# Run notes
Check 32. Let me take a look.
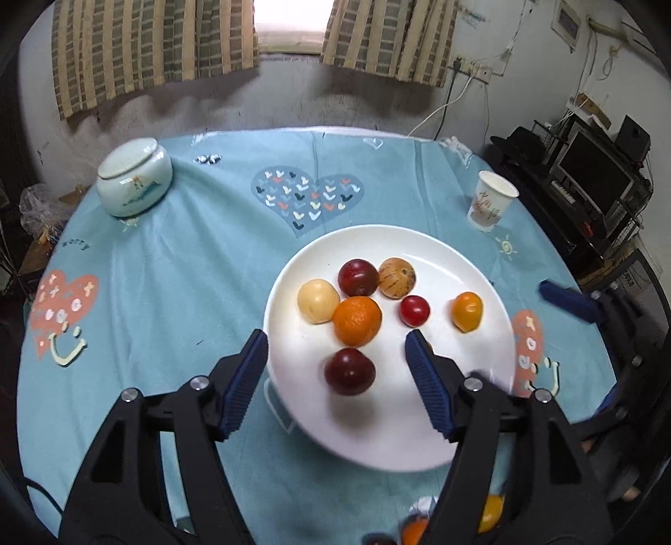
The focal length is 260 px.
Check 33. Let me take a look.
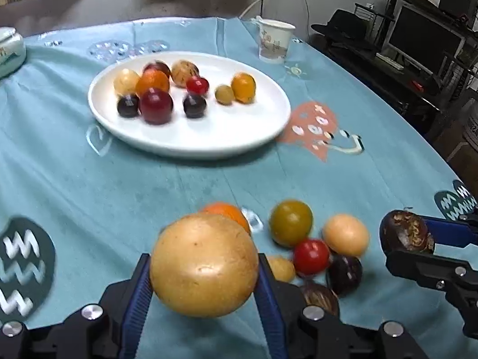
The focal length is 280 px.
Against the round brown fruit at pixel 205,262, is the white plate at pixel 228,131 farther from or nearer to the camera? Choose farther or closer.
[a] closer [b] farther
[b]
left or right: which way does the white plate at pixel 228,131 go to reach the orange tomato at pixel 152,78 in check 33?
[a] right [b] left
[b]
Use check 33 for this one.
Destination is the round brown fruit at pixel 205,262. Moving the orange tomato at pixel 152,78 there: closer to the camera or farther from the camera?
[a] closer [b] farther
[a]
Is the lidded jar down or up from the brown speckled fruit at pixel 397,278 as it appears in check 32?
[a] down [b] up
[b]
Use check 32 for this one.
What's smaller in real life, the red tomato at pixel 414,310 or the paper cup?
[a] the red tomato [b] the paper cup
[a]
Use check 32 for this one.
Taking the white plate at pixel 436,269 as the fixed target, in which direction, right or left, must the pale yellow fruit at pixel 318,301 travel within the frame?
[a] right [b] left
[a]
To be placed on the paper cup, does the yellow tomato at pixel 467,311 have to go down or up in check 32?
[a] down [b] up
[b]
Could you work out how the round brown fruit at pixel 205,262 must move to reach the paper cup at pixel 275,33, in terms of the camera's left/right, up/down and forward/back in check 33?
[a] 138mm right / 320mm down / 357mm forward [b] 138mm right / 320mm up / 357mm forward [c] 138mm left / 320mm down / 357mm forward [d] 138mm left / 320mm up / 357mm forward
[b]
